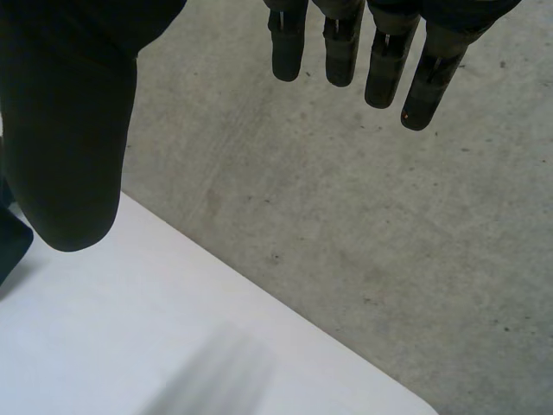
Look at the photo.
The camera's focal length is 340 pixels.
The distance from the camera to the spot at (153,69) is 74.1 cm.
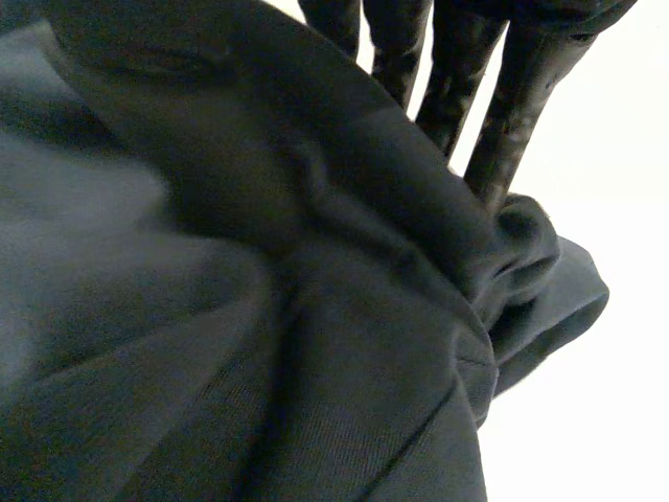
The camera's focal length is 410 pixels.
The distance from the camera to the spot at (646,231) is 56.1 cm.
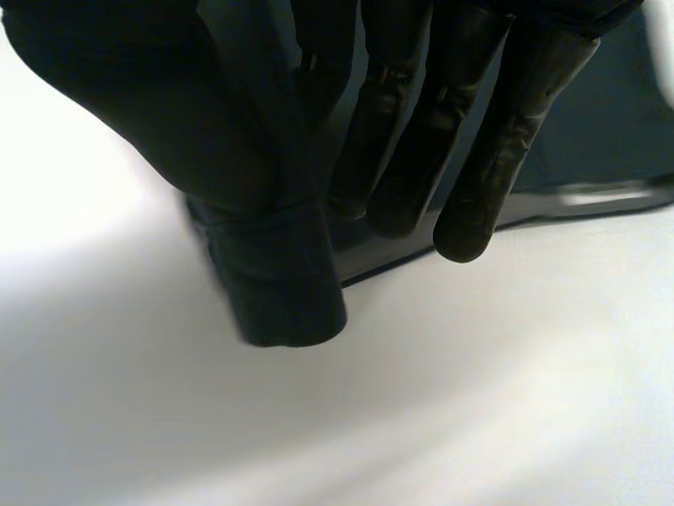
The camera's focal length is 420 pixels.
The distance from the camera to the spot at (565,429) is 27.7 cm.
